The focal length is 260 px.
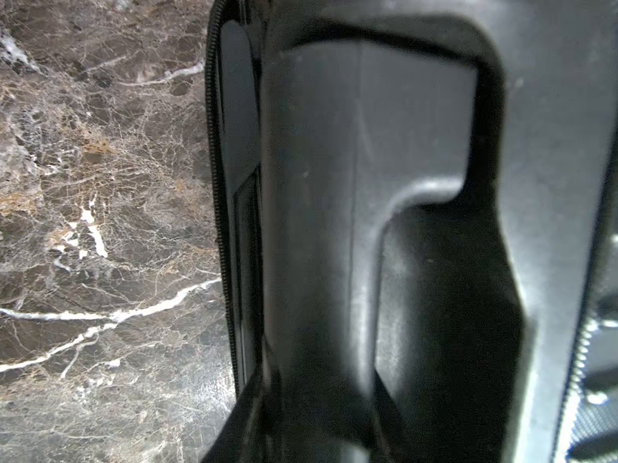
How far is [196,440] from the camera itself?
258 mm

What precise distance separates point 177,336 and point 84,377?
0.264 ft

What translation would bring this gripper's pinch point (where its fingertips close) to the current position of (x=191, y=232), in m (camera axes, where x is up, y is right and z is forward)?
(0.048, -0.105, 0.136)

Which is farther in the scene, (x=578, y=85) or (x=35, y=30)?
(x=35, y=30)

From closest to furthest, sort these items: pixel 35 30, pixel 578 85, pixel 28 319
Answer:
pixel 578 85 < pixel 35 30 < pixel 28 319

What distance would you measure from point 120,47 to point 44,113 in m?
0.07

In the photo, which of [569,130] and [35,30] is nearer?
[569,130]

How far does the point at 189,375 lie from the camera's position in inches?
9.77

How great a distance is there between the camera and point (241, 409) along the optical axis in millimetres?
71

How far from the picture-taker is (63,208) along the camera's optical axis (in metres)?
0.21

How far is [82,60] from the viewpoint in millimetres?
199

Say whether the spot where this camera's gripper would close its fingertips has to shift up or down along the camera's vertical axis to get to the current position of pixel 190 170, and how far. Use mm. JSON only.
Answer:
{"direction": "up", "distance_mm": 98}

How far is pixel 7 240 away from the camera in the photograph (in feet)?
0.67

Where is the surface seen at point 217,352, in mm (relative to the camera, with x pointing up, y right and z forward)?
(-108, -88, 251)

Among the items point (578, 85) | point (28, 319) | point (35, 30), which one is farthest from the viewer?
point (28, 319)

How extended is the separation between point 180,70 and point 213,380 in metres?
0.26

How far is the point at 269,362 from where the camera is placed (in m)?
0.07

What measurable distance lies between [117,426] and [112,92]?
273mm

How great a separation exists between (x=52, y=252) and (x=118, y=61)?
0.505 ft

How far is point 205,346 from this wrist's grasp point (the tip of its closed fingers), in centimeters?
18.8

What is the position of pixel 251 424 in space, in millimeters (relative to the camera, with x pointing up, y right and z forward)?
(-46, -14, 67)

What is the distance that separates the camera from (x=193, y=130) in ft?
0.73

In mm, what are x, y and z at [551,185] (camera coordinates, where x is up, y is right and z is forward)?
(10, 55, 59)

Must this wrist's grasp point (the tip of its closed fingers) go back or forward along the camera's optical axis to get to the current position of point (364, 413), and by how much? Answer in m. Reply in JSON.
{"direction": "back", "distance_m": 0.030}

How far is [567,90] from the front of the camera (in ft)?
0.18

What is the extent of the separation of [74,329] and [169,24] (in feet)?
0.82
